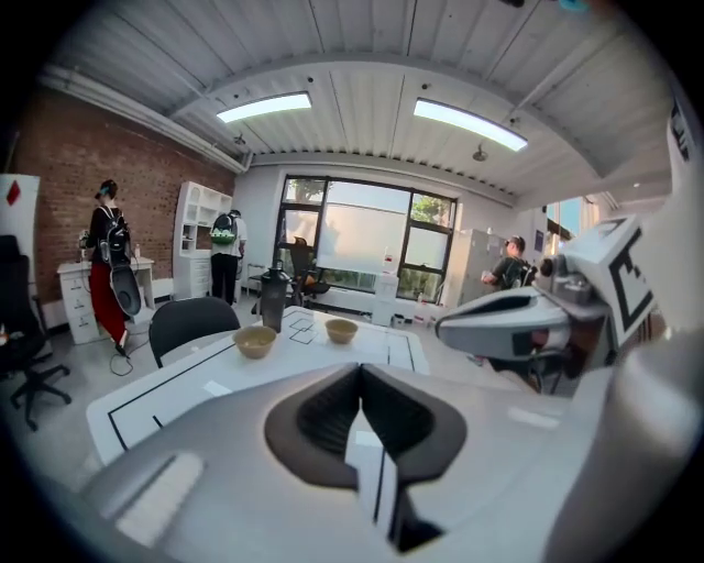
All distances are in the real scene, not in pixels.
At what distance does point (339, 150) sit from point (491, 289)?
3.47 m

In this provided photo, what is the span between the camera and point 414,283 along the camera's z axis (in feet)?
10.76

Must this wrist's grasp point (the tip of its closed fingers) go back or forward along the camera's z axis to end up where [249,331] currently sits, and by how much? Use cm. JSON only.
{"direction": "forward", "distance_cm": 30.4}

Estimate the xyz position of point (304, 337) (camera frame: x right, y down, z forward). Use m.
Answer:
(-0.179, 0.191, 0.532)

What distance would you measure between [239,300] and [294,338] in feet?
9.19

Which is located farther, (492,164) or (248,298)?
(248,298)

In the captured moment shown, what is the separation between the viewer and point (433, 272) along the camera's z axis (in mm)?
3167

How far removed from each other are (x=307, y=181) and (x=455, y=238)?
10.517 feet

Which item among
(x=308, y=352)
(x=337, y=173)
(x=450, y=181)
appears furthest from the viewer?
(x=337, y=173)

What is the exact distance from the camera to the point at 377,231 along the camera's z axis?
315.5cm

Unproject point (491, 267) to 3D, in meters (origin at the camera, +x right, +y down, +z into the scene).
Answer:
(2.238, -0.221, 2.331)

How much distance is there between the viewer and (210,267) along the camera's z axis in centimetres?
216.5

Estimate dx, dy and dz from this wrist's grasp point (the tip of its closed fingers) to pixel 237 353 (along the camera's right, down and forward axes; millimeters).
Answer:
(-327, 140, 254)

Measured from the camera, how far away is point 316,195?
3.15 m

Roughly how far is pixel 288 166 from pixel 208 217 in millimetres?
1793

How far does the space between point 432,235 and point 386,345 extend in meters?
3.09

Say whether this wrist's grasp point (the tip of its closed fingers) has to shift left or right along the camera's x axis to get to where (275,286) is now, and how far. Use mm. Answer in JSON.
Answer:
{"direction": "left", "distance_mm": 258}

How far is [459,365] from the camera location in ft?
5.82

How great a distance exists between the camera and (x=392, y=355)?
1.663ft

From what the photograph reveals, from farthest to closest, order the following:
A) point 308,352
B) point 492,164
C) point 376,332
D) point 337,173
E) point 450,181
point 337,173
point 450,181
point 492,164
point 376,332
point 308,352

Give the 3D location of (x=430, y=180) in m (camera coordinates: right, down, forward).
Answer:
(1.357, -1.854, 2.651)

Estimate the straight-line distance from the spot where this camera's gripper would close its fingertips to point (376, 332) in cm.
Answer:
58.2

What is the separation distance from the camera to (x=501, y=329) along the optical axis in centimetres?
9.2

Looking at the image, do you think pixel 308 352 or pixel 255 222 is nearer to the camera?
pixel 308 352

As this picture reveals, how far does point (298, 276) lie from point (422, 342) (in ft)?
6.96

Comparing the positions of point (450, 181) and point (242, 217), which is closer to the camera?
point (450, 181)

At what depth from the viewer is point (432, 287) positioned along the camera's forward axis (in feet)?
10.70
